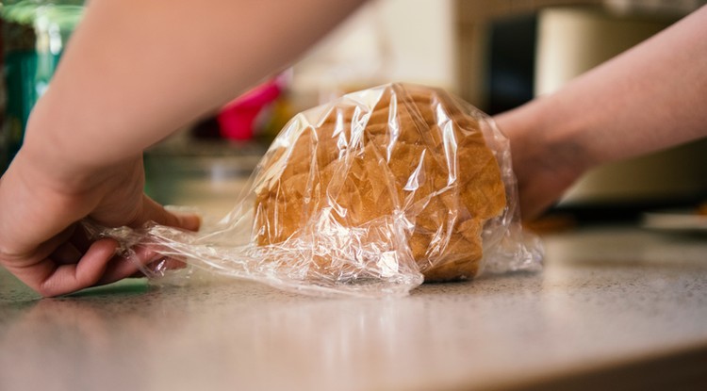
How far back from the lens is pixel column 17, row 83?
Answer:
Around 68.3 cm.
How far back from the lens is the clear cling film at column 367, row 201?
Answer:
Around 50.6 cm.
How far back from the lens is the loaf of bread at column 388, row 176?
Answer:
Around 51.0 cm.
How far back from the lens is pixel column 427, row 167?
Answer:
Around 51.6 cm.
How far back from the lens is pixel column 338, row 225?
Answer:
Around 50.5 cm.
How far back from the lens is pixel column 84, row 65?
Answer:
Around 40.9 cm.
